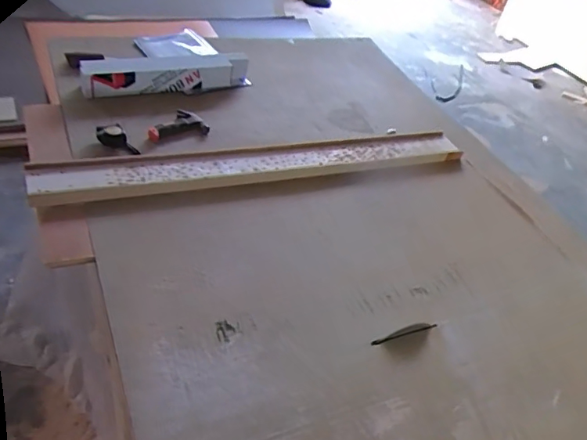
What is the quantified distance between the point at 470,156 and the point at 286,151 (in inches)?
22.13

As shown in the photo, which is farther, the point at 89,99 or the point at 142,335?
the point at 89,99

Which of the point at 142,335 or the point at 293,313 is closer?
the point at 142,335

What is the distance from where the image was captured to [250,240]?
3.558 ft

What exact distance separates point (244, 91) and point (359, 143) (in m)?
0.403

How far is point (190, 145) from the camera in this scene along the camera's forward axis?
4.101ft

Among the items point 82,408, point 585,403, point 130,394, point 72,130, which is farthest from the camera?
point 82,408

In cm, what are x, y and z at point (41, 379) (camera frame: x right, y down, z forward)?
(-76.1, 48.0, 152.5)

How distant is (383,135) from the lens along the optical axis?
1446 millimetres

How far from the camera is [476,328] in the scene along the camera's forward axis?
1.009 meters

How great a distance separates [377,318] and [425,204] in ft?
1.587

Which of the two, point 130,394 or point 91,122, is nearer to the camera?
point 130,394

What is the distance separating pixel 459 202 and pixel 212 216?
0.680 metres

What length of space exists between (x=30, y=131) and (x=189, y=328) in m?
0.716

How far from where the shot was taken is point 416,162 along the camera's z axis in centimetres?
139.7

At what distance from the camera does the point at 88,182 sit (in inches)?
42.09

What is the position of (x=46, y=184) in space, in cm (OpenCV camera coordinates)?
(-50.8, -7.3, 104.1)

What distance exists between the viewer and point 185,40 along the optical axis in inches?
61.13

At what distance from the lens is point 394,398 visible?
85.9cm

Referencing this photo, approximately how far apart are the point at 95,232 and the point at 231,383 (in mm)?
406

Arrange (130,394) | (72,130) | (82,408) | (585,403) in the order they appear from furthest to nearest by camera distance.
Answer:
(82,408) > (72,130) > (585,403) > (130,394)

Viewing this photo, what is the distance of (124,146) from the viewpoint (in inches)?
47.01

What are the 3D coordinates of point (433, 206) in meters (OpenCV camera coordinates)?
(0.373, -0.037, 1.351)
